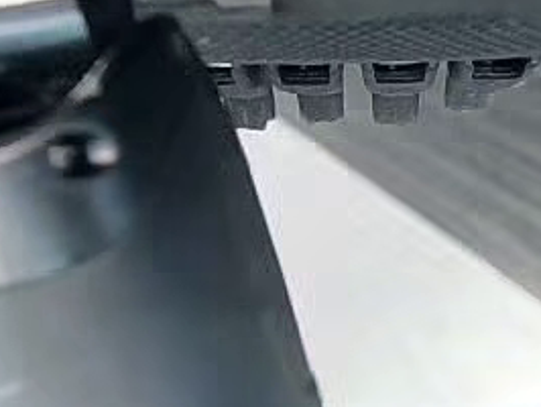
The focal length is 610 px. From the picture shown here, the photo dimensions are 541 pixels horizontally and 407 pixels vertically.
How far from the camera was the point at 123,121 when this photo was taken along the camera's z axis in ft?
0.17

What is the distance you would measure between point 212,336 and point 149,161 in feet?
0.06

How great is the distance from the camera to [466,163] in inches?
28.97

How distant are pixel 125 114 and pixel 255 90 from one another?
0.219ft

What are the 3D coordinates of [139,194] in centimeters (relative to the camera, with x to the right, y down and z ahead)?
(-1.1, -0.1, 5.3)

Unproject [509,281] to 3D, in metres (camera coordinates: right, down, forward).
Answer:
(0.289, 0.095, 0.711)

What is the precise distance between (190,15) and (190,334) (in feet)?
0.13

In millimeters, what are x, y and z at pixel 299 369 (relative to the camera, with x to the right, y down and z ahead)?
(3, 20, 72)

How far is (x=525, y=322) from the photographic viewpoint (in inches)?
25.46

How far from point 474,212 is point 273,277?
28.32 inches

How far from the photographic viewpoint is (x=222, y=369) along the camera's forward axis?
0.06 m

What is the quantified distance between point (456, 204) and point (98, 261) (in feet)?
2.47

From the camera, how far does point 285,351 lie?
0.228 feet

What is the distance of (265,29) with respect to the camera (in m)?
0.08

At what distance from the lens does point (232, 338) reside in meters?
0.06

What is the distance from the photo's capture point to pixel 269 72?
0.11 metres

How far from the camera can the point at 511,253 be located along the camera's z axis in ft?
2.35
